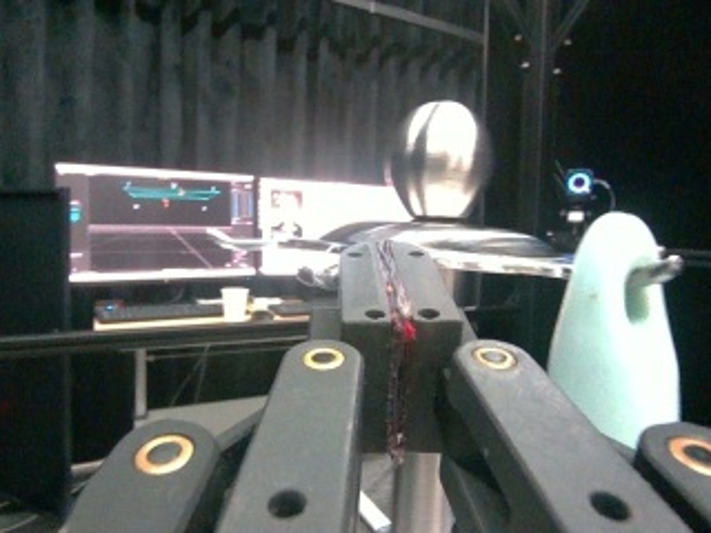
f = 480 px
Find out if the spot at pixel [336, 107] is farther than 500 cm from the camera nope
